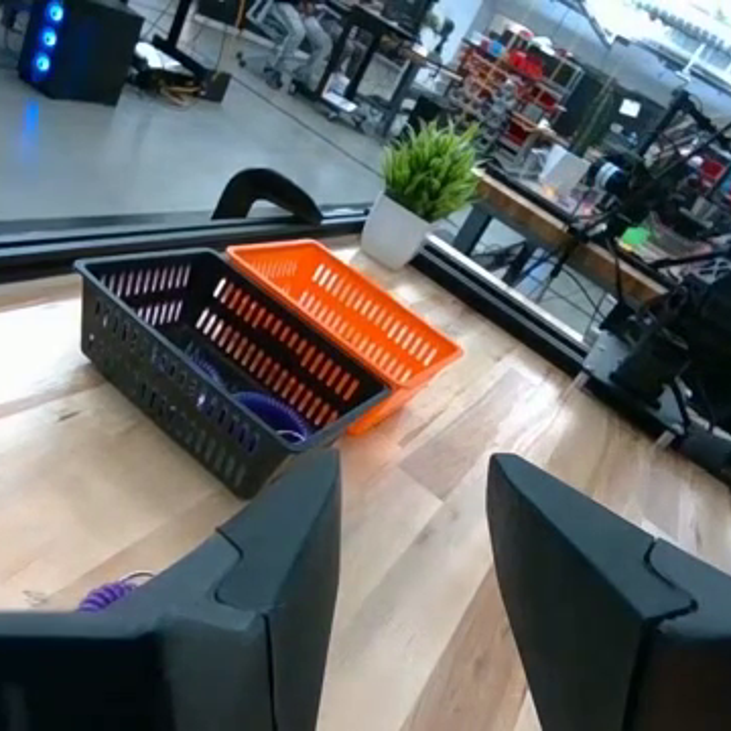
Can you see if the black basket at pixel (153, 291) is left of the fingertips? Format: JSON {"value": true}
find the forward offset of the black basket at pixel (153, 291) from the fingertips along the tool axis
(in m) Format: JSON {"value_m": 0.291}
